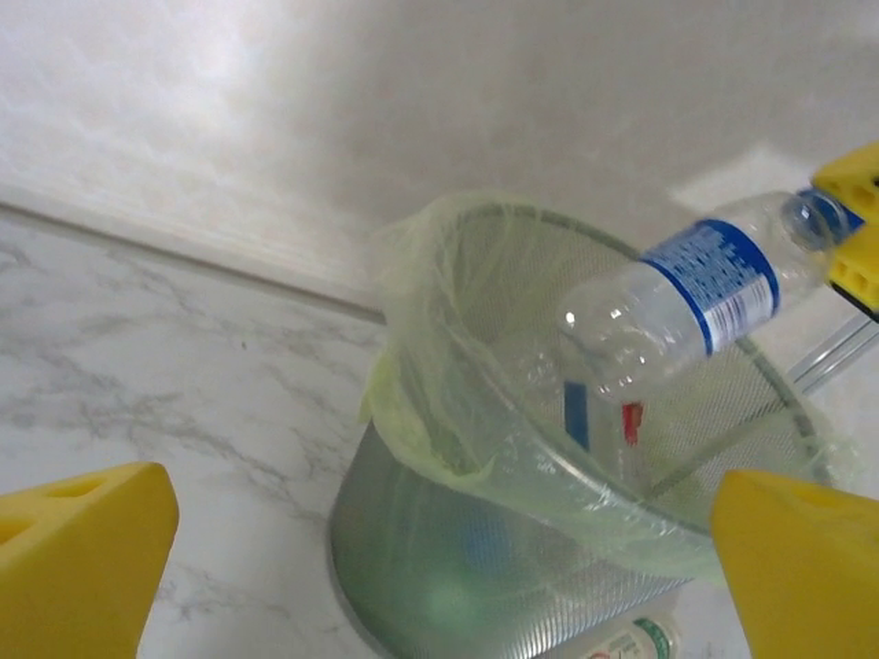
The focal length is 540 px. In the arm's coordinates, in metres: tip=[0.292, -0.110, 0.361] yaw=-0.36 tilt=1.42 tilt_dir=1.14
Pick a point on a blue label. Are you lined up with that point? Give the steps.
Blue label: pixel (716, 267)
Spot straight below the gripper: below the picture
Offset right in the picture: about 0.123 m
Offset up in the picture: about 0.141 m
Picture right, in the arm's axes = (cos(yaw), sin(yaw)) = (cos(-0.36), sin(-0.36)) = (0.936, -0.352)
Picture up, in the arm's axes = (-sin(yaw), cos(yaw)) = (0.352, 0.936)
Move = offset right * picture right + offset up * picture up = 0.123 * (0.936, -0.352) + 0.141 * (0.352, 0.936) = (0.165, 0.089) m
New position = tip + move = (0.292, -0.110) + (0.165, 0.089) = (0.457, -0.021) m
Length of the move = sqrt(0.165^2 + 0.089^2) = 0.187 m
Lined up (within 0.02 m)? 0.187 >= 0.02, so no
